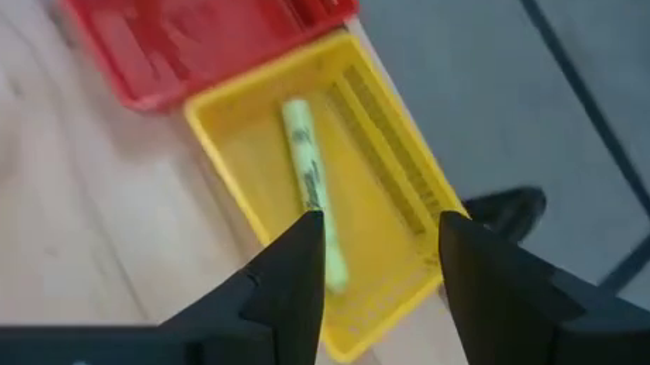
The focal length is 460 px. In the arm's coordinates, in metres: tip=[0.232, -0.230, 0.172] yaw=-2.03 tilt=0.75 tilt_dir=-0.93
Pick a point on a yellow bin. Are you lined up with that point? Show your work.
Yellow bin: at (391, 193)
Where the gripper would land if lowered straight down: (235, 263)
Error right in the image ≈ 0.098 m
Error up in the image ≈ 0.046 m
Image right, in the arm's axes = (cos(yaw), sin(yaw)) = (cos(-2.03), sin(-2.03)) = (-0.443, -0.896)
Image up, in the arm's axes = (-sin(yaw), cos(yaw)) = (0.896, -0.443)
Move = error right * image right + error up * image up = 0.098 * (-0.443, -0.896) + 0.046 * (0.896, -0.443) = (-0.002, -0.108) m
New position = tip + move = (0.232, -0.230) + (-0.002, -0.108) = (0.230, -0.338) m
Length of the move = sqrt((-0.002)^2 + (-0.108)^2) = 0.108 m
Lined up (within 0.02 m)? 0.108 >= 0.02, so no
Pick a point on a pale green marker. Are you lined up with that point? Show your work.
Pale green marker: at (295, 110)
Where the gripper would land if lowered straight down: (235, 263)
Error right in the image ≈ 0.028 m
Error up in the image ≈ 0.094 m
Image right, in the arm's axes = (cos(yaw), sin(yaw)) = (cos(-2.03), sin(-2.03)) = (-0.443, -0.896)
Image up, in the arm's axes = (-sin(yaw), cos(yaw)) = (0.896, -0.443)
Move = error right * image right + error up * image up = 0.028 * (-0.443, -0.896) + 0.094 * (0.896, -0.443) = (0.072, -0.067) m
New position = tip + move = (0.232, -0.230) + (0.072, -0.067) = (0.304, -0.297) m
Length of the move = sqrt(0.072^2 + (-0.067)^2) = 0.098 m
Lined up (within 0.02 m)? 0.098 >= 0.02, so no
